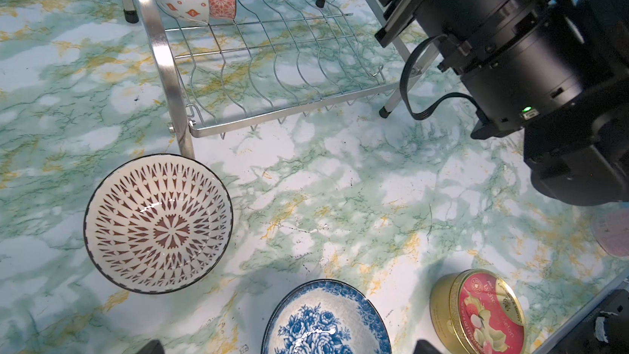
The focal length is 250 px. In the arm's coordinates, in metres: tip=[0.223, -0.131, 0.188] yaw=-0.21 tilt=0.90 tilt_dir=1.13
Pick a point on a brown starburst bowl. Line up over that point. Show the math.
Brown starburst bowl: pixel (159, 214)
Going straight down, the gripper lands at: (235, 335)
Gap right in the image ~ -0.085 m
Gap up in the image ~ 0.107 m
Image right, in the arm's axes = (cos(yaw), sin(yaw)) = (cos(-0.21), sin(-0.21)) = (0.978, -0.208)
Image up, in the arm's axes = (-sin(yaw), cos(yaw)) = (0.208, 0.978)
Move = gap right * image right + gap up * image up = -0.085 * (0.978, -0.208) + 0.107 * (0.208, 0.978) = (-0.061, 0.122) m
Goal = tip + move = (0.223, -0.131) + (-0.061, 0.122) = (0.162, -0.009) m
Length of the move = sqrt((-0.061)**2 + 0.122**2) = 0.136 m
Lined up to begin with (within 0.02 m)? 0.136 >= 0.02, so no
